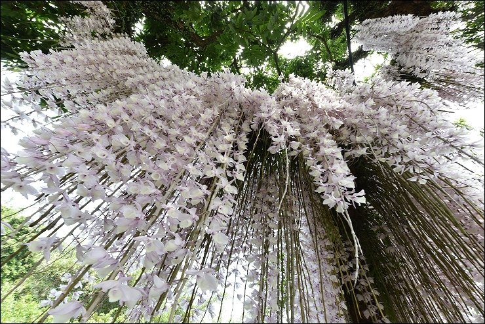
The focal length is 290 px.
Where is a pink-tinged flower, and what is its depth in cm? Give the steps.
Position in the image: (121, 292)
Endpoints: (95, 284), (141, 298)
Span in the image = √((141 − 95)² + (298 − 284)²) = 48 px
True span ≈ 5.0 cm
Distance = focal length × true span / span in the image = 290 × 5.0 / 48 = 30.2 cm
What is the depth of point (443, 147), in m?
0.445
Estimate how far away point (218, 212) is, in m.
0.396
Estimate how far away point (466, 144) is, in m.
0.428
